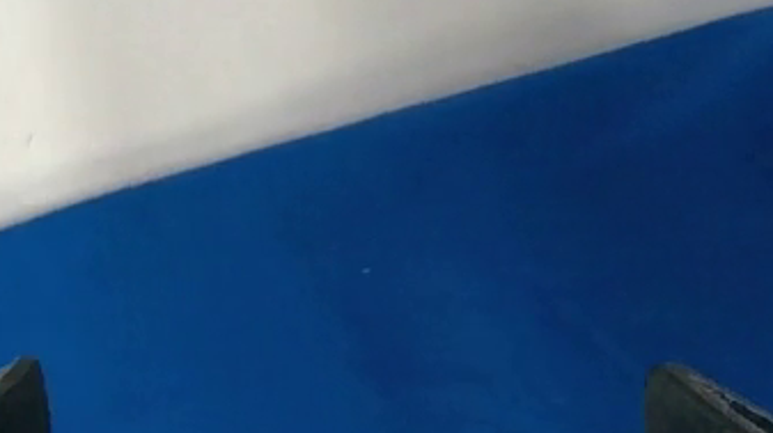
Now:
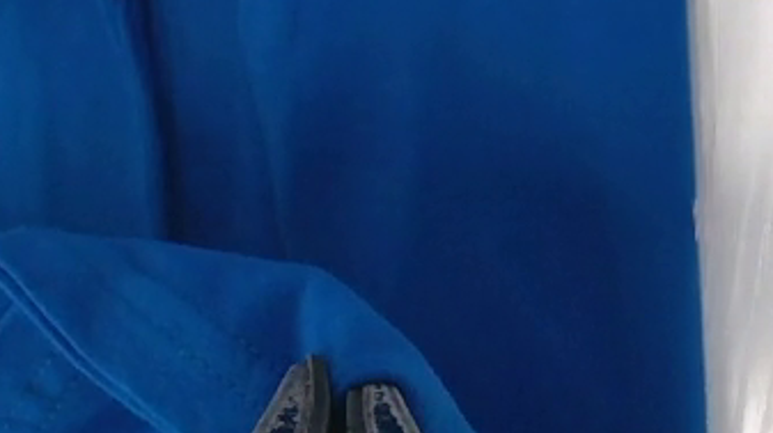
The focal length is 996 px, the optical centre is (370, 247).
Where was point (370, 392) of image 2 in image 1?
on the gripper
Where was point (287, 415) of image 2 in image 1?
on the gripper
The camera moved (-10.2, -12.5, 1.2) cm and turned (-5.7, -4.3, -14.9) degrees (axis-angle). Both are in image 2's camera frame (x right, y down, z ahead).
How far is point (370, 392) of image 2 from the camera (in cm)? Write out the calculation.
In image 1: it moves with the camera, so can't triangulate
Depth by eye ~ 12.6 cm
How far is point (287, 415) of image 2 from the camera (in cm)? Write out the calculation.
In image 1: it moves with the camera, so can't triangulate
Depth by eye ~ 11.8 cm
